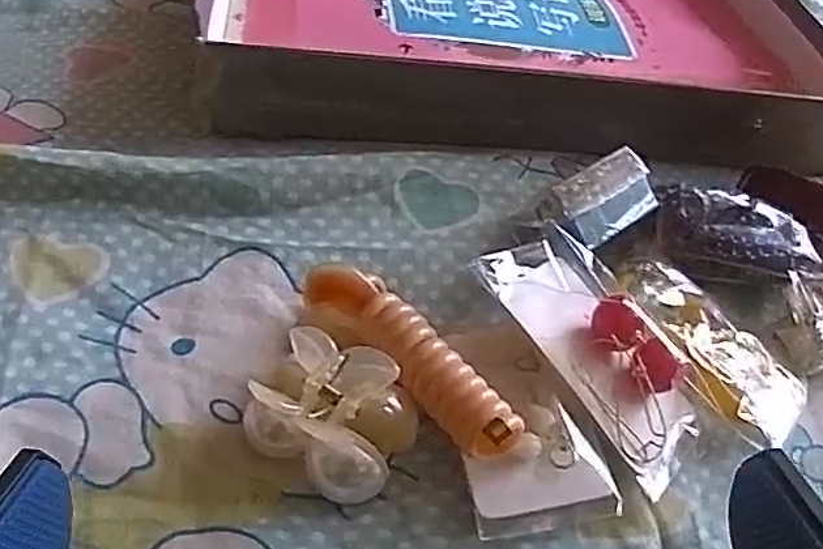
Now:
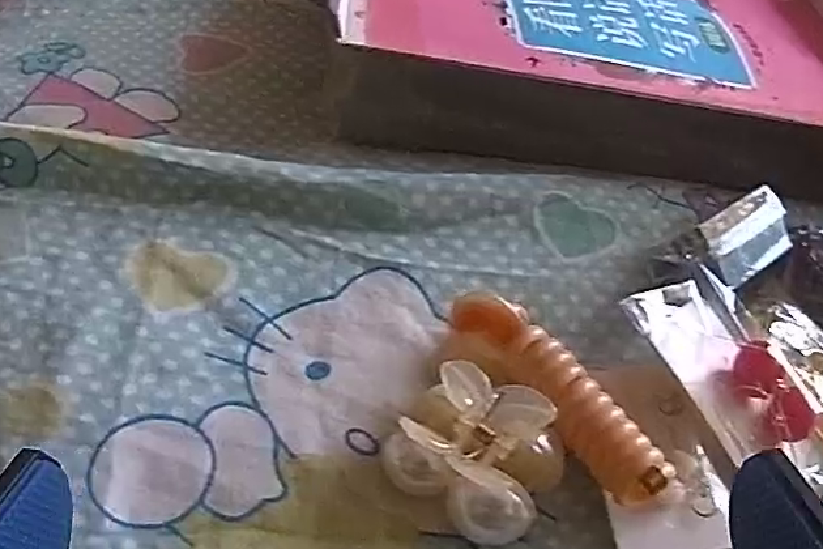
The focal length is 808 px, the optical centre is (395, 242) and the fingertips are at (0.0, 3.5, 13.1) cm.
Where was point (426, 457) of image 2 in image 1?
[279, 420]
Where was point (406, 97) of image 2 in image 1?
[271, 88]
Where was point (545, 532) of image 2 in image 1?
[403, 489]
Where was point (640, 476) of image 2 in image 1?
[484, 428]
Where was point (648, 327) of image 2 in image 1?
[498, 287]
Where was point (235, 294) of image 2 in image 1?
[108, 281]
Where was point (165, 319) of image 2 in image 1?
[43, 307]
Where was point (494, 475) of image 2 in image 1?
[344, 434]
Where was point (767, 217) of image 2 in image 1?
[629, 177]
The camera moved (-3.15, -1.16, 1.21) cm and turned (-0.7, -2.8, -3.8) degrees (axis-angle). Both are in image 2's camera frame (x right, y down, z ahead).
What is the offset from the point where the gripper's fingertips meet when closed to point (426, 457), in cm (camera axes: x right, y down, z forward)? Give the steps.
Same point in image 1: (279, 420)
Lens distortion: small
Without the rotation = (279, 420) rotated by (0.7, 2.8, 3.8) degrees = (308, 402)
Parallax in x = 308 - 426 = -118 px
Pixels from centre = 308 - 395 = -87 px
Depth = (focal length · move right - pixels from centre · move ahead) / parallax = (808 · (-3.15) - (-87) · 1.21) / (-118) = (-2545.2 - (-105.27)) / (-118) = -2439.93 / (-118) = 20.7 cm
Right of the camera = (x - centre x) · depth / focal length = (426 - 395) · 20.7 / 808 = 0.8 cm
Down from the camera = (y - centre y) · depth / focal length = (457 - 242) · 20.7 / 808 = 5.5 cm
Offset = (right, down, depth) - fingertips = (0.8, 5.5, 20.7) - (0.0, 3.5, 13.1) = (0.8, 2.0, 7.6) cm
Between the fingers? no
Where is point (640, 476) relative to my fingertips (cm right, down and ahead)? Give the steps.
Same point in image 1: (484, 428)
Lens distortion: too large to triangulate
Depth ≈ 19.2 cm
Right of the camera ≈ 6.2 cm
Down from the camera ≈ 5.9 cm
Offset = (right, down, depth) - fingertips = (6.2, 5.9, 19.2) - (0.0, 3.5, 13.1) = (6.2, 2.4, 6.1) cm
Between the fingers? no
